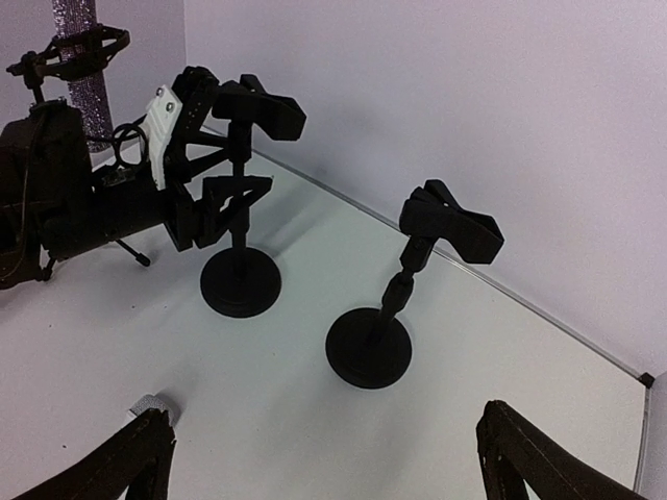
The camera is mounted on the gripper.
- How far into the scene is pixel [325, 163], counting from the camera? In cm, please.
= 63.8
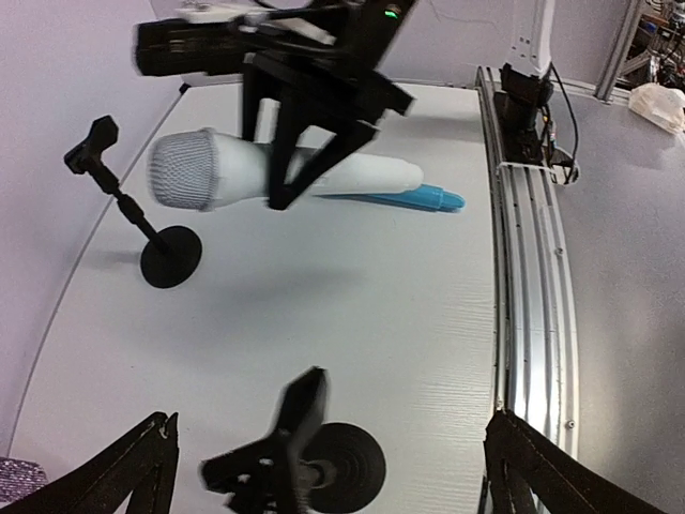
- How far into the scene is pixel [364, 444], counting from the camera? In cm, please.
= 37.3
